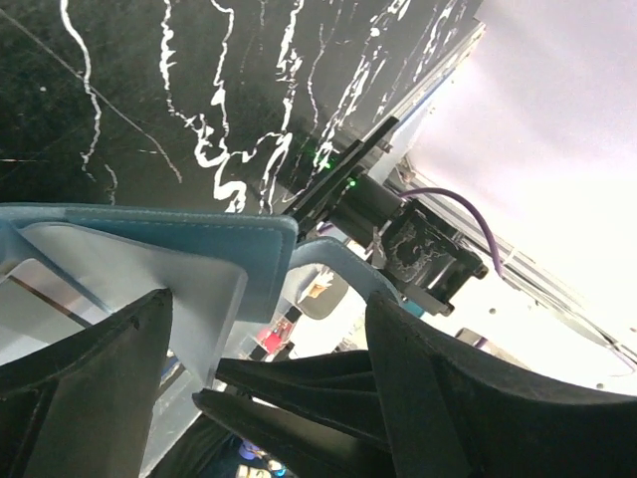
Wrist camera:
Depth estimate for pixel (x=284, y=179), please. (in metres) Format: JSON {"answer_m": 0.296}
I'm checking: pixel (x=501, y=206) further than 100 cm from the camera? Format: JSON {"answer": false}
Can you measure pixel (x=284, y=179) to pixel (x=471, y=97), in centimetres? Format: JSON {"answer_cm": 44.0}
